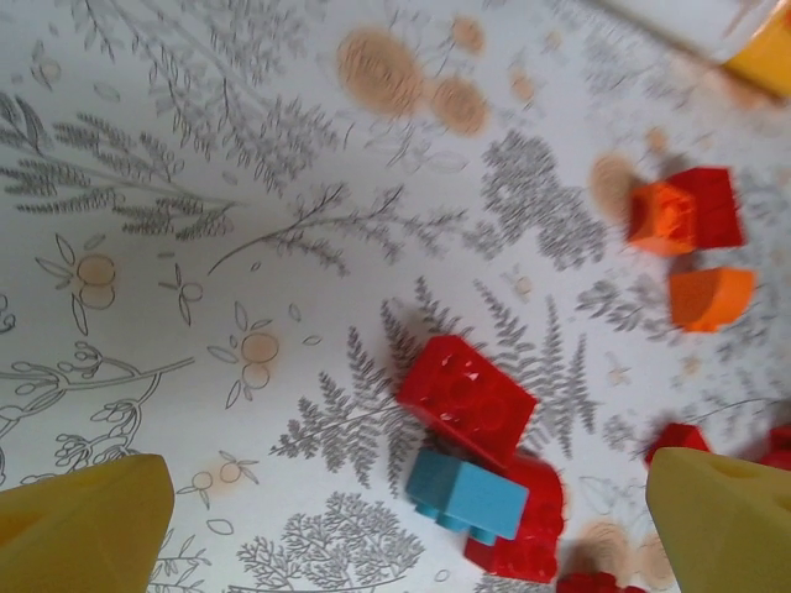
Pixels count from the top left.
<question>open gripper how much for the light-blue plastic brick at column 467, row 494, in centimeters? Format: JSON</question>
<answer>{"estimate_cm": 2.5}</answer>
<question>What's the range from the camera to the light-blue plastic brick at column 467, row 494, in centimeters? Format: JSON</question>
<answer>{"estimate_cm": 16.7}</answer>
